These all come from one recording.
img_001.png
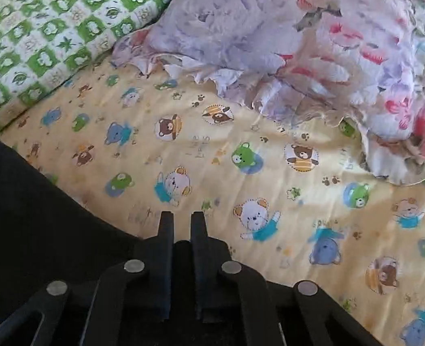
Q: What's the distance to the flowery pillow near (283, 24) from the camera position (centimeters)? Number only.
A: 22.5
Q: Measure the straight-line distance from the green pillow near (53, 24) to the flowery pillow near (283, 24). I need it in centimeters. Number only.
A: 34.2
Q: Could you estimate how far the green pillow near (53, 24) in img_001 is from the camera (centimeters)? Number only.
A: 28.2
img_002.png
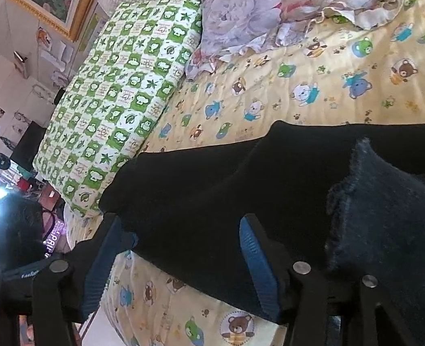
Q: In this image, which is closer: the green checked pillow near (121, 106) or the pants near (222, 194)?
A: pants
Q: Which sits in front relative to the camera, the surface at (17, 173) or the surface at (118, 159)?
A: surface at (118, 159)
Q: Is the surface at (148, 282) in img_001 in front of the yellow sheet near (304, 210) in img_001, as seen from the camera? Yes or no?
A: Yes
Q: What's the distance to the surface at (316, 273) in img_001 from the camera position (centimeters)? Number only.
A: 16.5
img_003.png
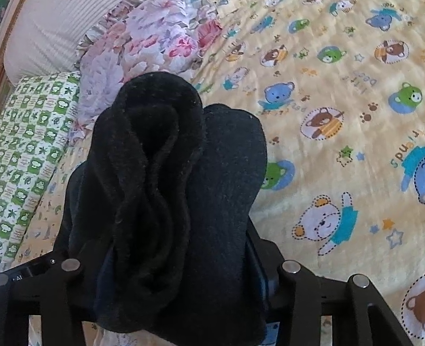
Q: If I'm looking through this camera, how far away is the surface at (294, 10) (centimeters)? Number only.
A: 24.0
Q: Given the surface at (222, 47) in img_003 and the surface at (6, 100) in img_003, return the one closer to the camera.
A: surface at (222, 47) in img_003
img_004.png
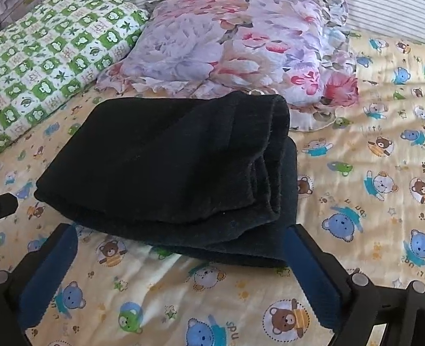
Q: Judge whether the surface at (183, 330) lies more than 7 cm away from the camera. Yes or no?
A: Yes
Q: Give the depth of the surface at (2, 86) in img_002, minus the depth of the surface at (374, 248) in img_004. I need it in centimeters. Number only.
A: 186.8
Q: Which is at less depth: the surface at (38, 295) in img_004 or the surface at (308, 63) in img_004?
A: surface at (38, 295) in img_004
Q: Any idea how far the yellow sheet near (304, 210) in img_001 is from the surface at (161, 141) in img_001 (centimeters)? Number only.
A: 14.6
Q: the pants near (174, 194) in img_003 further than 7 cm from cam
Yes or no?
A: Yes
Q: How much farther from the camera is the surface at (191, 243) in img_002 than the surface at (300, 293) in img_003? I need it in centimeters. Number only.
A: 16.5
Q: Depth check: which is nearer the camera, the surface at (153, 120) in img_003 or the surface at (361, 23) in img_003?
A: surface at (153, 120) in img_003
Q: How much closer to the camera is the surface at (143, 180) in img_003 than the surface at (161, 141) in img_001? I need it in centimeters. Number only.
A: 14.1
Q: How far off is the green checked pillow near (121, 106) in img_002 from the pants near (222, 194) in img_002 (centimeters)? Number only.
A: 38.1
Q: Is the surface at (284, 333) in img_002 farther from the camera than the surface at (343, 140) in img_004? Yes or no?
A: No
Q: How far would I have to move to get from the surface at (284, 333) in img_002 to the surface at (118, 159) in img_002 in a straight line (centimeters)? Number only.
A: 44.6
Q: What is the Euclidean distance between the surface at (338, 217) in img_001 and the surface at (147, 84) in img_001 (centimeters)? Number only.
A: 25.5
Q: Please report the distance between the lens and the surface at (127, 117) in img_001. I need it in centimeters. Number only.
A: 26.2
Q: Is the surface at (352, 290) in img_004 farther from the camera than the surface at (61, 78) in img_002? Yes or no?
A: No
